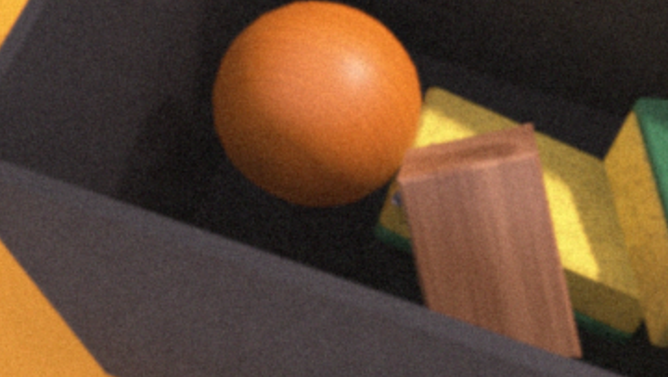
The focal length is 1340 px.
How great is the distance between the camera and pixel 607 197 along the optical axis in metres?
0.527

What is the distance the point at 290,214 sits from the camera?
0.617 metres

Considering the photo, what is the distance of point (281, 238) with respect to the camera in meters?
0.613

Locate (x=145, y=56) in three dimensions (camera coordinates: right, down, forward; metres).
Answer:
(-0.070, -0.049, 0.503)

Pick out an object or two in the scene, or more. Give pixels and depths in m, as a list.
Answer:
- block (488, 236): 0.423 m

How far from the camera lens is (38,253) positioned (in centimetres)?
45.0

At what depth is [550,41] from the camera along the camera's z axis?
0.588 m

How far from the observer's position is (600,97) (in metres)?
0.615

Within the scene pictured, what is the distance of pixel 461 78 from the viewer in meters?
0.639

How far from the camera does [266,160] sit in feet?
1.587
